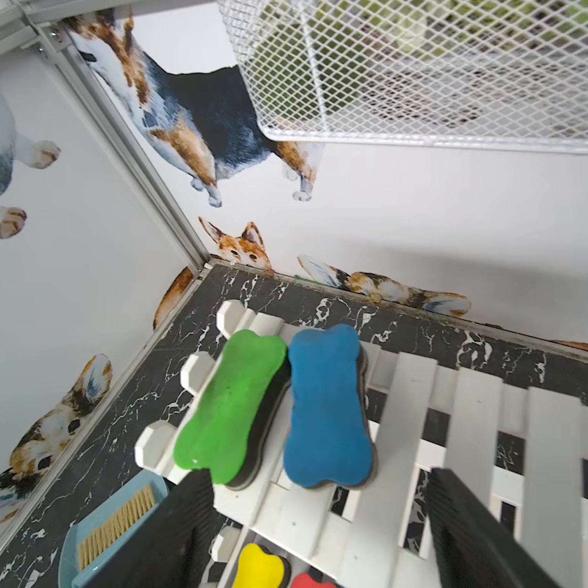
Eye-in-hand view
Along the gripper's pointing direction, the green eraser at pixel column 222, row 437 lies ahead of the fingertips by 4.8 cm.
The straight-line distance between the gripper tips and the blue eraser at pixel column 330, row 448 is 4.6 cm.
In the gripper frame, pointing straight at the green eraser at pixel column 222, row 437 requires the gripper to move down.
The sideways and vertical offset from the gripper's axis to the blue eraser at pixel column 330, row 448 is 0.3 cm right and 2.8 cm down.
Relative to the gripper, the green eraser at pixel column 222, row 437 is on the left.
